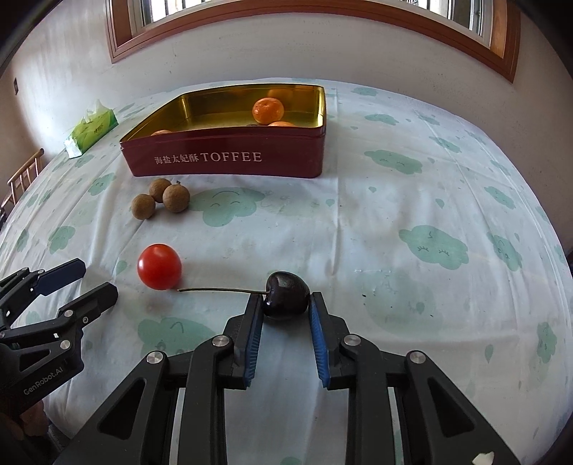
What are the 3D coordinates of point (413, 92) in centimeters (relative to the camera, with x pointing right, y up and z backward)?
(39.3, 46.1, -47.1)

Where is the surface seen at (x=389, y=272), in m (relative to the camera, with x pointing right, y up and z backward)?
(0.072, -0.020, -0.140)

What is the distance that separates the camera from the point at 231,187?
194mm

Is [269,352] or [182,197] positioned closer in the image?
[269,352]

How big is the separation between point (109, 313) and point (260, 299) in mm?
122

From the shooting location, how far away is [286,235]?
0.16m

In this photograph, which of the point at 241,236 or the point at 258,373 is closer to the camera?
the point at 258,373

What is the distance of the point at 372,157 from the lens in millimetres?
224

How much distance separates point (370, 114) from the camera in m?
0.31

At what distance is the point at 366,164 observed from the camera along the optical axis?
214 mm

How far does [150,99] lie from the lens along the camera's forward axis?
47.3 cm

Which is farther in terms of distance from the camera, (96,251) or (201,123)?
(201,123)

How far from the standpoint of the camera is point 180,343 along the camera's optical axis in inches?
4.45

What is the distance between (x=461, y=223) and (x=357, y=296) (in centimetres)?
14.5

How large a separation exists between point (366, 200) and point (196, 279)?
150 millimetres

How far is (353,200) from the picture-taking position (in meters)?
0.18

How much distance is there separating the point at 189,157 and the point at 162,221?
2.81 inches

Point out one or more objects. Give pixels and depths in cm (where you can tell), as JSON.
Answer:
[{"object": "wooden chair", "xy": [21, 178]}, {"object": "orange mandarin", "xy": [268, 111], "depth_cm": 25.2}, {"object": "dark cherry", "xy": [287, 293], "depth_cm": 11.0}, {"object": "red toffee tin", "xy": [229, 157], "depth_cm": 19.1}, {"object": "red tomato", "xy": [159, 267], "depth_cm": 11.9}, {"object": "green tissue pack", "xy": [91, 130]}]
